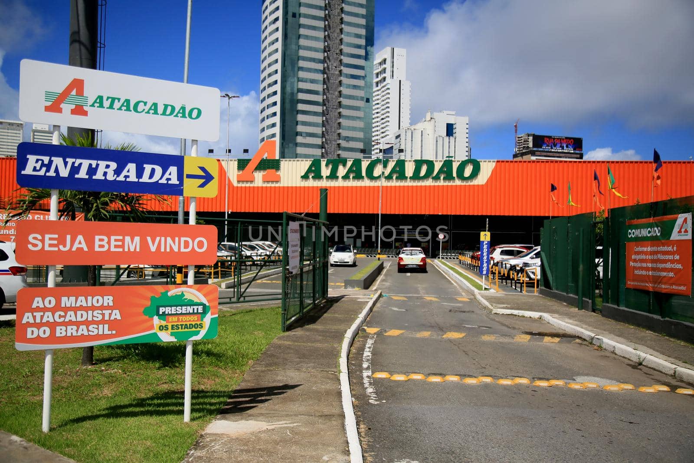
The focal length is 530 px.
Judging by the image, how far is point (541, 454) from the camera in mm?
4988

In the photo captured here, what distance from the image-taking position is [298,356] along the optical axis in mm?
8703

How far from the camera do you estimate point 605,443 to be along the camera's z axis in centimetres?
531

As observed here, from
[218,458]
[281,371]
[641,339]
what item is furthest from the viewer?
[641,339]

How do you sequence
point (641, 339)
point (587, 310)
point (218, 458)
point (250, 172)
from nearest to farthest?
point (218, 458), point (641, 339), point (587, 310), point (250, 172)

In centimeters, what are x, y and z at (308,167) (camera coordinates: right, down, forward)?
(-417, -689, 5647)

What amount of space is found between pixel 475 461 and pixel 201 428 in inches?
106

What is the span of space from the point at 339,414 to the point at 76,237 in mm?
3316

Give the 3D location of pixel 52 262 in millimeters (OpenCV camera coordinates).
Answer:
(-2800, 293, 4996)

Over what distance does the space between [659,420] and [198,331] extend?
210 inches

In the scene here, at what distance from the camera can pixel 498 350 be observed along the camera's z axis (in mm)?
10336

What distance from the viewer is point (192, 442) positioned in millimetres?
4883

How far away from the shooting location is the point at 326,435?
5.20 meters

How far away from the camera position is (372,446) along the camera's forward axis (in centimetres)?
517

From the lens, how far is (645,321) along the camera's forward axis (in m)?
11.8

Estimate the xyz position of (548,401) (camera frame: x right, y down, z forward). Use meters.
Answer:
(2.61, 2.21, 6.82)

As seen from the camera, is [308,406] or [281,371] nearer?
[308,406]

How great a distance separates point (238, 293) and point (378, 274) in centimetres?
1987

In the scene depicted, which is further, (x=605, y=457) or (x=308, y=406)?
(x=308, y=406)

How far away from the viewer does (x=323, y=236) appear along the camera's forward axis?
52.7ft

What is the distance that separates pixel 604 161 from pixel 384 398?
52874mm

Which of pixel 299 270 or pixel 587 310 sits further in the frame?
pixel 587 310

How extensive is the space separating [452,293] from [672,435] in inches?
699
